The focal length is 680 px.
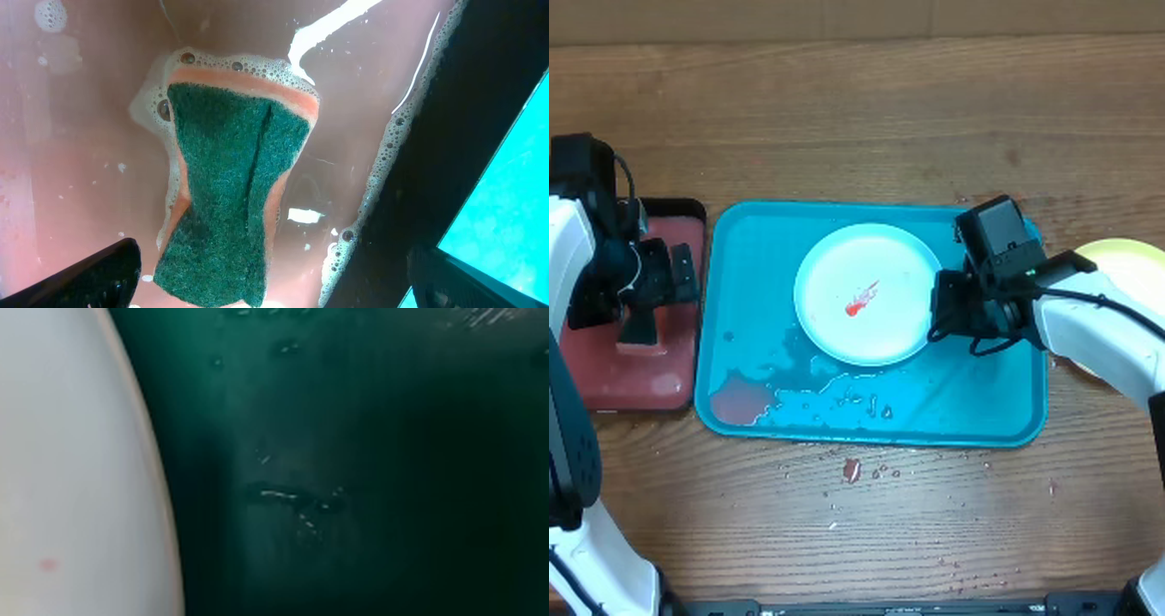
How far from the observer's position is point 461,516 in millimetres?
96

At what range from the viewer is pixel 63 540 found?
10.2 cm

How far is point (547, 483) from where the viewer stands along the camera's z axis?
0.309ft

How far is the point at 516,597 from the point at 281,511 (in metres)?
0.033

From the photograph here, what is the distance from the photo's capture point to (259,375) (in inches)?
3.92

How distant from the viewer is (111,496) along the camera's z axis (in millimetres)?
100

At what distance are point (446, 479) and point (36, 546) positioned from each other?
6.2 cm

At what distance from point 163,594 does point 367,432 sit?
3.8cm

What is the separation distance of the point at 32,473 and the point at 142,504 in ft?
0.062

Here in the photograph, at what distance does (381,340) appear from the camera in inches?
3.80

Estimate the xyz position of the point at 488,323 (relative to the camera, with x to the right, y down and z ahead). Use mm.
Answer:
(27, -17, 94)

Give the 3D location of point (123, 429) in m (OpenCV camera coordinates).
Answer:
(-0.023, -0.005, 0.100)

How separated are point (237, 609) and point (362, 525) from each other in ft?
0.073

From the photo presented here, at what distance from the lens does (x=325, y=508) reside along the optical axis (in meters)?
0.099

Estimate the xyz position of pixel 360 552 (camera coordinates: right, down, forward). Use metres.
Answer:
(0.012, 0.013, 0.099)

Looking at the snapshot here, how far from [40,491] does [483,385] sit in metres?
0.065

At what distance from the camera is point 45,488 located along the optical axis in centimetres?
10.2

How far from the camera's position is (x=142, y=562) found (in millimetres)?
101
